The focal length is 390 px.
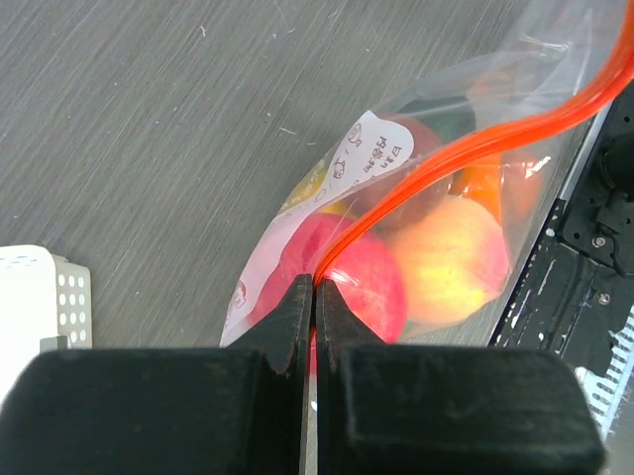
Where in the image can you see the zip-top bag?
(396,228)

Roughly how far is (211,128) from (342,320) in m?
0.33

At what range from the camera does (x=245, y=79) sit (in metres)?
0.39

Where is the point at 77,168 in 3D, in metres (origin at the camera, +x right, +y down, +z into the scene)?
(-0.225, -0.066, 0.362)

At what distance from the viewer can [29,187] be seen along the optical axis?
1.167 ft

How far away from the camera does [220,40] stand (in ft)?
1.28

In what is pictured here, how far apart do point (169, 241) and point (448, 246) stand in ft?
0.87

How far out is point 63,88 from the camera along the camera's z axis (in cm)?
37.3

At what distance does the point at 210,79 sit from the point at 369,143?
273mm

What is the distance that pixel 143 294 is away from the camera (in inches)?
13.69

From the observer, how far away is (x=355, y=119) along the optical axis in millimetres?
388

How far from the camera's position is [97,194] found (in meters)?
0.36

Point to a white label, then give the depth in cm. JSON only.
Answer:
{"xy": [371, 148], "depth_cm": 17.1}

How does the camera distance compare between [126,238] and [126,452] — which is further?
[126,238]

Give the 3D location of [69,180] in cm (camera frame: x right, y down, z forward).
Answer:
(-23.1, -5.5, 35.9)

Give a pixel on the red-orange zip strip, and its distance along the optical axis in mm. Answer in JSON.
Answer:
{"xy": [445, 159], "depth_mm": 122}

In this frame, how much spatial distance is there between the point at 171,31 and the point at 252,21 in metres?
0.08

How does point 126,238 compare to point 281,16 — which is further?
point 281,16

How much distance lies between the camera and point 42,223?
1.153 ft
